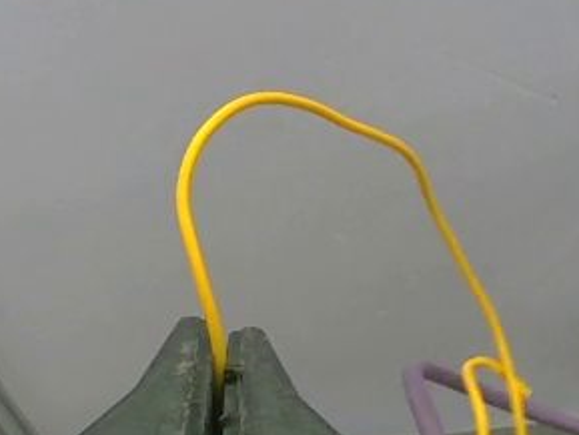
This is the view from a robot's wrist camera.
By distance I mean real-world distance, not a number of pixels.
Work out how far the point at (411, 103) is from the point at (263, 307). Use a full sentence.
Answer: The straight-line distance between the point at (411, 103) and the point at (263, 307) is 23.9 cm.
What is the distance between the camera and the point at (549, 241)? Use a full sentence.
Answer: The estimated depth of the point at (549, 241) from the camera is 72.0 cm.
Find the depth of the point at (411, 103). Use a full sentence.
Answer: The point at (411, 103) sits 65.7 cm from the camera.
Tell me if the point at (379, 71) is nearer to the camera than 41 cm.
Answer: No.
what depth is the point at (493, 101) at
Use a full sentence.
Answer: In camera coordinates, the point at (493, 101) has a depth of 65.1 cm.
